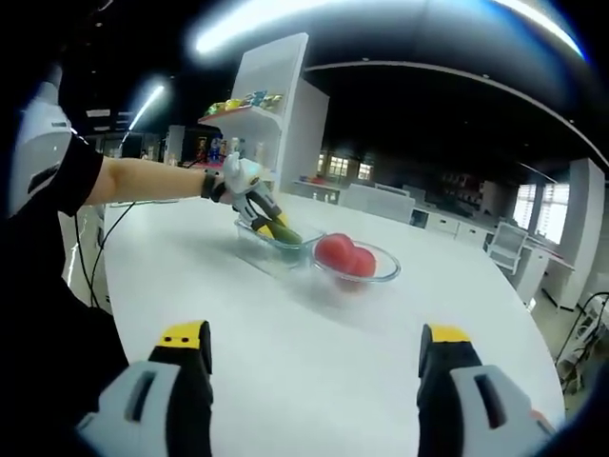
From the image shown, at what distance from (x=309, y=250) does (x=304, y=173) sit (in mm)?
3393

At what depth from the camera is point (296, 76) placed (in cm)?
114.6

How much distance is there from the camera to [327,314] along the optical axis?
27.9 centimetres

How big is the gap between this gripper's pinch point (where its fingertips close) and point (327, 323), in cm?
15.3

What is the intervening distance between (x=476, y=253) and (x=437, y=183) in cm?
316.6

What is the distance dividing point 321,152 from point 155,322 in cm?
419.0

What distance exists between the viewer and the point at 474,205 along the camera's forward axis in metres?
2.968

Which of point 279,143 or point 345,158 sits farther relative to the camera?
point 345,158

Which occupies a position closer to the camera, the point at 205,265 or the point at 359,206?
the point at 205,265

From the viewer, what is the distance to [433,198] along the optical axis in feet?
10.972

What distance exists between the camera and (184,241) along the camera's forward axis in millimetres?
418

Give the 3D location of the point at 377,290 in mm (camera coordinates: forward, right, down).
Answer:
(361, 119, 120)

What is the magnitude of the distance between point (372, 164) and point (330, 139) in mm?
1032

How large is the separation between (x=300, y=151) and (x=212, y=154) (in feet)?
7.679

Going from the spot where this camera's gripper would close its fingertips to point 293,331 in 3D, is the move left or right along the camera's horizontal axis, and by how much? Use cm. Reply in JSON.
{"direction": "left", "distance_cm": 3.9}

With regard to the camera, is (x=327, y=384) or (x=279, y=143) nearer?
(x=327, y=384)

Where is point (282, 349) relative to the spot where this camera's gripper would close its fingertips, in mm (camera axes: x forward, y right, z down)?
(73, -50, 86)

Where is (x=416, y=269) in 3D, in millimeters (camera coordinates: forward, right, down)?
(477, 268, 109)

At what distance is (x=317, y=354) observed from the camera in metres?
0.203

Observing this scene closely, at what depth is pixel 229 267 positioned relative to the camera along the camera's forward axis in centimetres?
35.9

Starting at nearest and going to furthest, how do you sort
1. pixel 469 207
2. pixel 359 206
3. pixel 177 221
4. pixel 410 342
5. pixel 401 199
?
pixel 410 342
pixel 177 221
pixel 401 199
pixel 359 206
pixel 469 207

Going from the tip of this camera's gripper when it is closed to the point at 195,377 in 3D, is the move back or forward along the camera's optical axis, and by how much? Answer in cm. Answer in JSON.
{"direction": "back", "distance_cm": 7.5}

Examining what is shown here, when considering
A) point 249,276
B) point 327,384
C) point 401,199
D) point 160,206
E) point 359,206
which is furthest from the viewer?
point 359,206

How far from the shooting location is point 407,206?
1090 mm

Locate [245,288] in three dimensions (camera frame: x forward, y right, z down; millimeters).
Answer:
(304, -115, 99)

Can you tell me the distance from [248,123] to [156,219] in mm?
993

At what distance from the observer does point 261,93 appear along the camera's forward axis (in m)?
1.038
